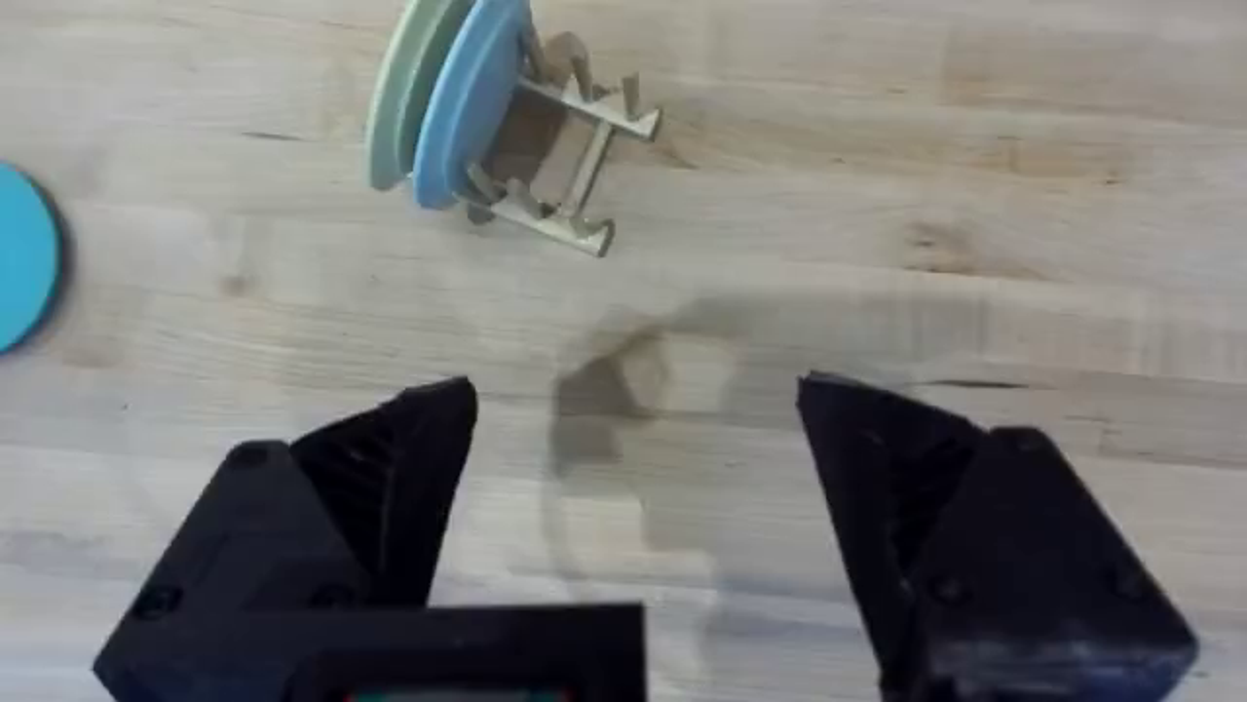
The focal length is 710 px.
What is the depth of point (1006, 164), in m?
0.385
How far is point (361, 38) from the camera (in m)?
0.394
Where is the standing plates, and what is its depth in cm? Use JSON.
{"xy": [449, 96], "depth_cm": 27.8}
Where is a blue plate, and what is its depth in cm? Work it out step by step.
Pixel: (20, 254)
Endpoints: (35, 180), (35, 334)
Span in the image = 334 - 180 = 154 px
Actual span: about 8.4 cm
Depth = focal length * actual span / span in the image = 710 * 8.4 / 154 = 38.7 cm
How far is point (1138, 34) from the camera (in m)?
0.385
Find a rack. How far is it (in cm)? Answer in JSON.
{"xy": [593, 168], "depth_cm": 38.3}
